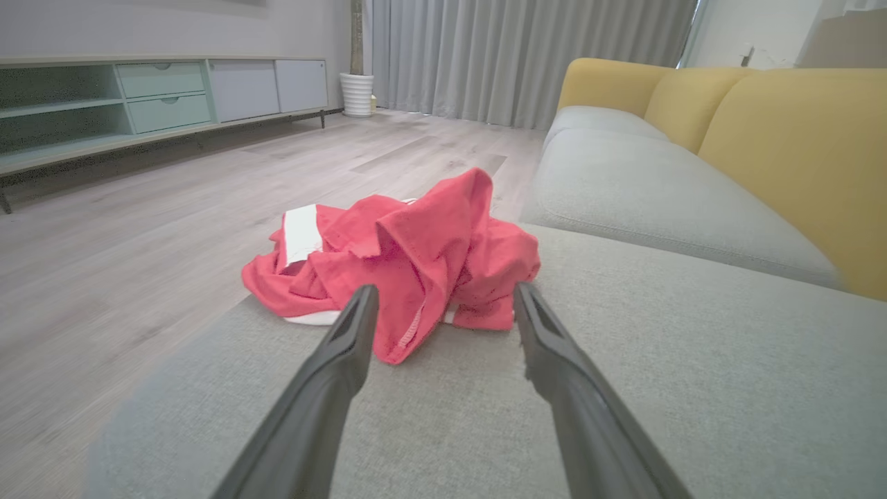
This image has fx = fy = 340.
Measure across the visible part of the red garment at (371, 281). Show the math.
Real size: about 24.4 cm
Endpoints: (267, 306), (537, 242)
Size in pixels = sqrt((537 - 267)^2 + (306 - 242)^2) = 277 px
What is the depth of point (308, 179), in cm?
165.2
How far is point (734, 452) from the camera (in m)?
0.203
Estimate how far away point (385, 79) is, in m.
3.759
